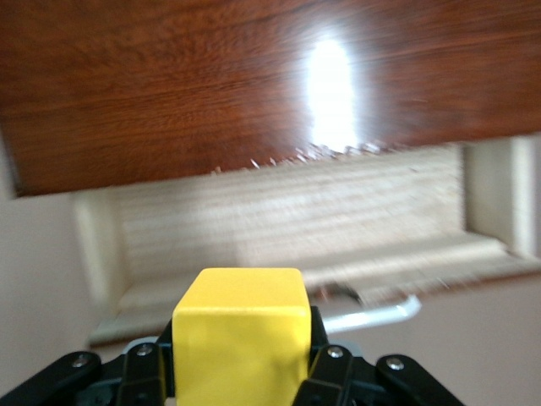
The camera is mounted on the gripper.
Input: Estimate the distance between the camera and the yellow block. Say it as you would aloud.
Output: twelve centimetres
